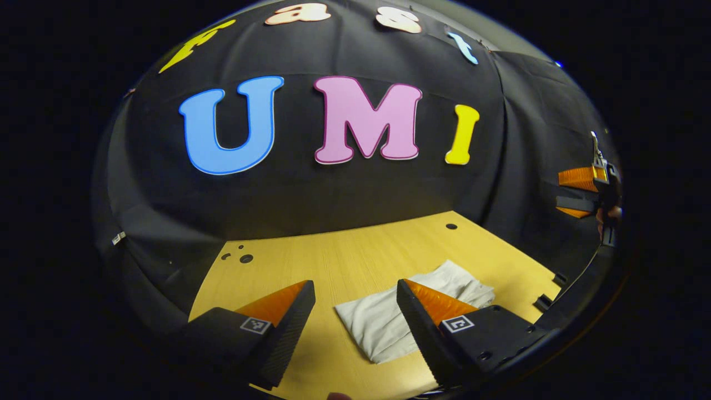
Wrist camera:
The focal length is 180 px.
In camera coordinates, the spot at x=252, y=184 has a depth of 43.9 centimeters.
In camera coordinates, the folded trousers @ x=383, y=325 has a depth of 29.3 centimeters.
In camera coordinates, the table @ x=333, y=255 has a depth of 54.9 centimeters.
